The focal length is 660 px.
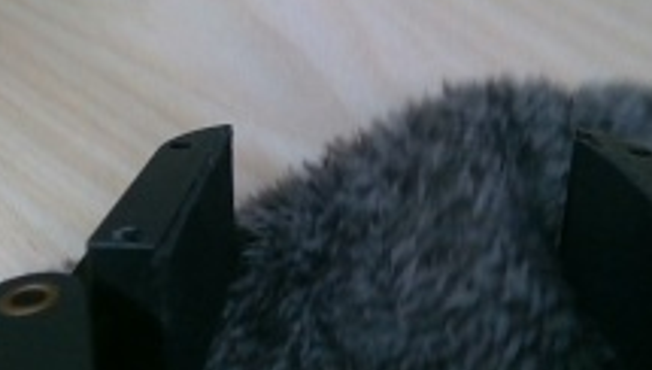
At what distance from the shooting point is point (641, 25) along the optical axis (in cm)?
14.6

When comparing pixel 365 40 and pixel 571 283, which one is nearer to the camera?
pixel 571 283

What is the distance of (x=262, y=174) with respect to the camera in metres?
0.13

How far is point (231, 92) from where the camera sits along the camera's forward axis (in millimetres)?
138

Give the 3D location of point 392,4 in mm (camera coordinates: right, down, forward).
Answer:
(15, -41, 147)

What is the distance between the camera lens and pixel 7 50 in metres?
0.14

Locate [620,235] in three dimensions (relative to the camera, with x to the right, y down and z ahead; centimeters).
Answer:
(3.6, 0.6, 8.0)

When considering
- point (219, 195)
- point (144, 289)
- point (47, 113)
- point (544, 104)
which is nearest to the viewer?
point (144, 289)

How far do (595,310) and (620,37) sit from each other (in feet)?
0.27

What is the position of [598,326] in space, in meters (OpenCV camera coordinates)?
(0.035, 0.018, 0.085)

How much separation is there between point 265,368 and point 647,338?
4.5 cm

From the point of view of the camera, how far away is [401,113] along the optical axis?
0.14 meters

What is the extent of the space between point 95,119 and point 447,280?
3.32 inches

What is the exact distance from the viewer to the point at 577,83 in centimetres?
13.9

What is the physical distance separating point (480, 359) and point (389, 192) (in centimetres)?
2.4

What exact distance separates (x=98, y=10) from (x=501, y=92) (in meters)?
0.09

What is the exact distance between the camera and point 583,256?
8.8cm

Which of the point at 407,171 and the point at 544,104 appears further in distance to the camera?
the point at 544,104

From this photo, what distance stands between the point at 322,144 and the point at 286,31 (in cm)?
2.8

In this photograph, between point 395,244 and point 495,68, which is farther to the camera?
point 495,68

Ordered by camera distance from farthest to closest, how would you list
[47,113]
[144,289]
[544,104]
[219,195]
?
[47,113] > [544,104] > [219,195] > [144,289]

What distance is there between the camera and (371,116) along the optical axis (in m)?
0.14

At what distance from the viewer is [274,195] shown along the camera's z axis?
0.333 feet
